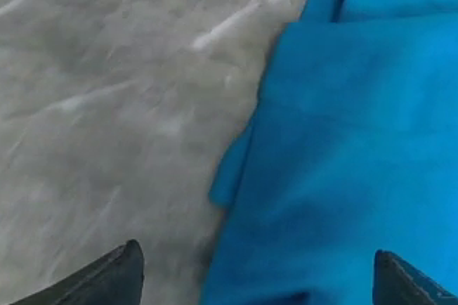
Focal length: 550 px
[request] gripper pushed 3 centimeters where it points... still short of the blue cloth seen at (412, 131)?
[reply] yes
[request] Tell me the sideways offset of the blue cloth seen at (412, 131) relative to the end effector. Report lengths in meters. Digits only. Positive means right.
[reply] 0.05
